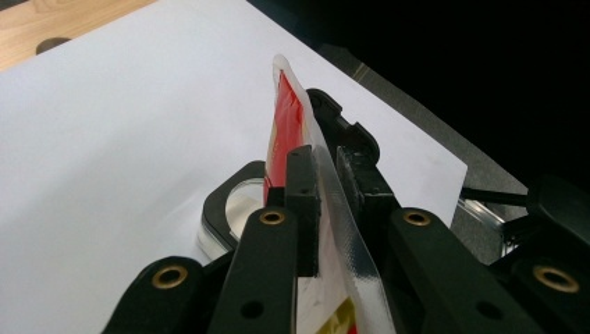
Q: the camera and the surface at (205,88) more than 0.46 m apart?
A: no
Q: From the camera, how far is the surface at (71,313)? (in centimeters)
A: about 23.1 cm
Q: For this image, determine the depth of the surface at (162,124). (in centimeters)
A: about 32.9 cm
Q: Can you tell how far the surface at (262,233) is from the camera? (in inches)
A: about 2.7 in
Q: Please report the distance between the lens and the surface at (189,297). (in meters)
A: about 0.055 m
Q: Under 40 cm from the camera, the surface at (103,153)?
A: yes
